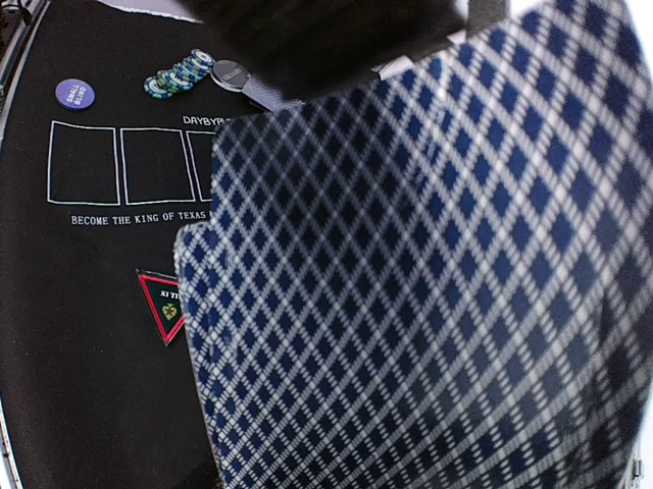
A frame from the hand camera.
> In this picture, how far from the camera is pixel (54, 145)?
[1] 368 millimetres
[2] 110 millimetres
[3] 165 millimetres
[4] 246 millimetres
4
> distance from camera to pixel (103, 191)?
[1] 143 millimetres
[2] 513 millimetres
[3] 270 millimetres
3
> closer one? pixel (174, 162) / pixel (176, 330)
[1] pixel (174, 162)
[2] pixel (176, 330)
2
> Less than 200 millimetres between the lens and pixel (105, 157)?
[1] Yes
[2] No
2
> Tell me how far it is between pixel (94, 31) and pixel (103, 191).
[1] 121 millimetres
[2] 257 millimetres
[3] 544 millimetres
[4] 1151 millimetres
2
